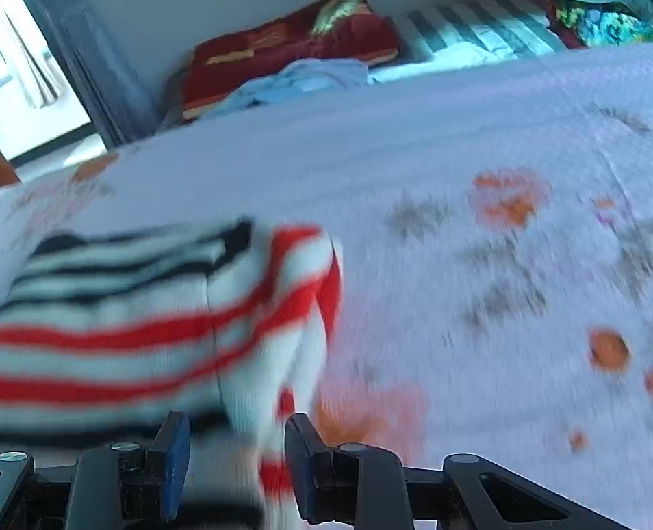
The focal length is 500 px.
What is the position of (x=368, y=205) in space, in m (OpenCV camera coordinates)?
(0.028, -0.039, 0.337)

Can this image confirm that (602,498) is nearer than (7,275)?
Yes

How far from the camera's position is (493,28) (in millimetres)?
1302

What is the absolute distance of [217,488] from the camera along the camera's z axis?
0.16 metres

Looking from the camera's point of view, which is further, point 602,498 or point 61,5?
point 61,5

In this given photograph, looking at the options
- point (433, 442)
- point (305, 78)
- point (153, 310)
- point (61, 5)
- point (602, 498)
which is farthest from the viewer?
point (61, 5)

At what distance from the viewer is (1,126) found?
3.23 m

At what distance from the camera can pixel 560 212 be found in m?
0.28

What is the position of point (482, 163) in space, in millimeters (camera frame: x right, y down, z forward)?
(109, -70, 337)

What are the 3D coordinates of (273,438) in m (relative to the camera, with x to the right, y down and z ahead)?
(-0.018, 0.064, 0.180)

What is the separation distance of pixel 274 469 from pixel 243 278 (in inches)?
4.25

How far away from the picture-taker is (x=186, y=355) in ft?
0.73

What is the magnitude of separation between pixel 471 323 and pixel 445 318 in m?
0.01

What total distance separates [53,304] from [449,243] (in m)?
0.23

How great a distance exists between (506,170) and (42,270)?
31.6 cm

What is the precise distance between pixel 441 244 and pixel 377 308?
0.06 metres

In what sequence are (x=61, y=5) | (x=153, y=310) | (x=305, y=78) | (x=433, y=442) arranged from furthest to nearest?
1. (x=61, y=5)
2. (x=305, y=78)
3. (x=153, y=310)
4. (x=433, y=442)

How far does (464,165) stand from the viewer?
34.2 cm

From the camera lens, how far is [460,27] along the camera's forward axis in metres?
1.36

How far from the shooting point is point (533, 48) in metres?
1.14

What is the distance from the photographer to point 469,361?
0.23m

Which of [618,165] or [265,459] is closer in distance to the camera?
[265,459]

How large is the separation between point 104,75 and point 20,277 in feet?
5.25
